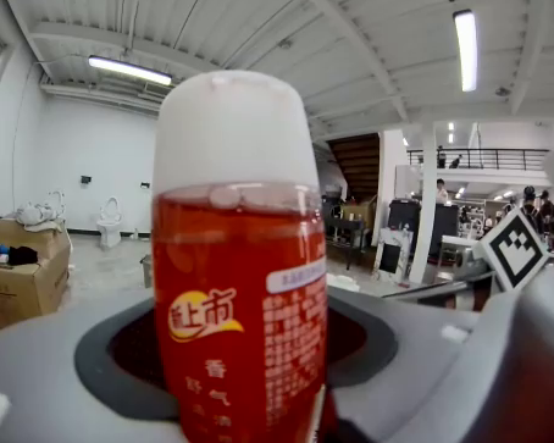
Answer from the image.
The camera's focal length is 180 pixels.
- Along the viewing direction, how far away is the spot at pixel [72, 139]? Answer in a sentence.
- The camera is 1.73 meters from the spot at pixel [72, 139].
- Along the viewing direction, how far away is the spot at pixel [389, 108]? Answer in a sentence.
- The camera is 2.72 meters from the spot at pixel [389, 108].
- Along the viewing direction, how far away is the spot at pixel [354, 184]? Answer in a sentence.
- The camera is 4.98 meters from the spot at pixel [354, 184].
